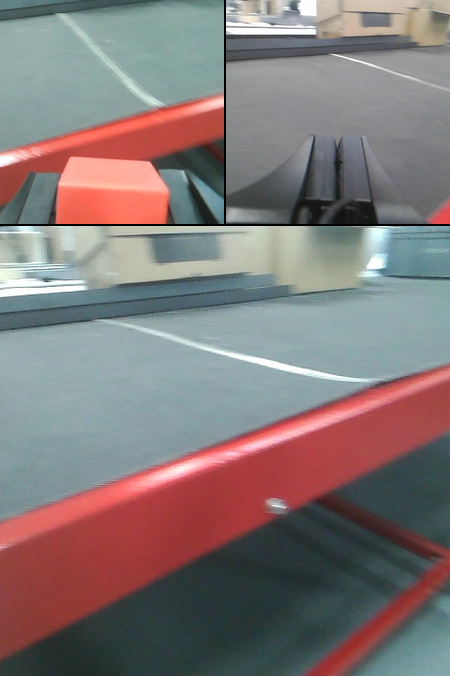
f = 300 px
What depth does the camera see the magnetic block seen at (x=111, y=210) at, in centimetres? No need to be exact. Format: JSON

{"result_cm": 9}

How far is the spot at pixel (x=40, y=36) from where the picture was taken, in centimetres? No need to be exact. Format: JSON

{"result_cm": 106}

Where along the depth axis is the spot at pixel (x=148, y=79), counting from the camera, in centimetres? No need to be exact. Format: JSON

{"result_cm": 74}

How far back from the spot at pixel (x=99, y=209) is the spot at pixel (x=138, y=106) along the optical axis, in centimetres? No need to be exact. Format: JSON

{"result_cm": 54}

